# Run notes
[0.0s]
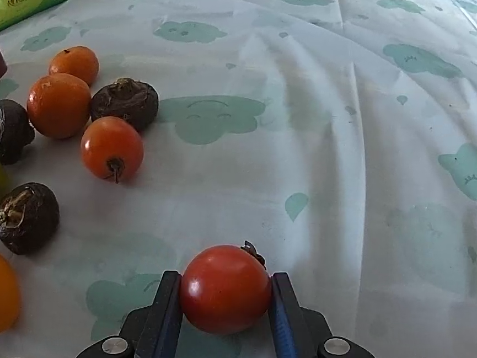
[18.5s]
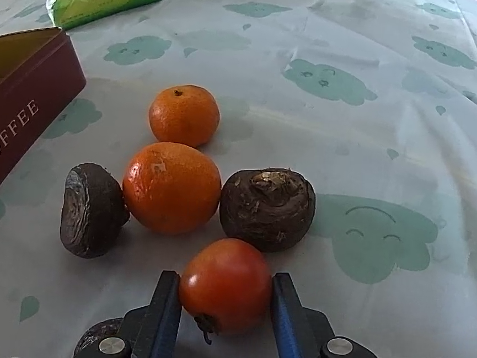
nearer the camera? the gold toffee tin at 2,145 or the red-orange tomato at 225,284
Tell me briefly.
Closer: the red-orange tomato
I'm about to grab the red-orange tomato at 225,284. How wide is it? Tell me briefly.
3.0 centimeters, roughly.
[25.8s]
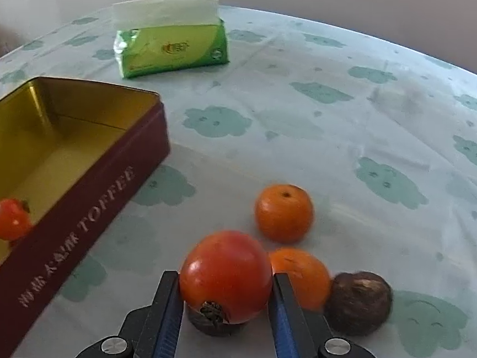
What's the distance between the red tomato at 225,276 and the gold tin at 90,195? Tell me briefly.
~13.1 centimeters
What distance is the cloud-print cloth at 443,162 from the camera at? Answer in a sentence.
That's 27.0 centimeters.
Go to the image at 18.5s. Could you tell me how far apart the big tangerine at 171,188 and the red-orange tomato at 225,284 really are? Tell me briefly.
Best guess: 4.4 centimeters.
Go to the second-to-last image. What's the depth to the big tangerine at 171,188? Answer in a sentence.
It's roughly 12.7 centimeters from the lens.
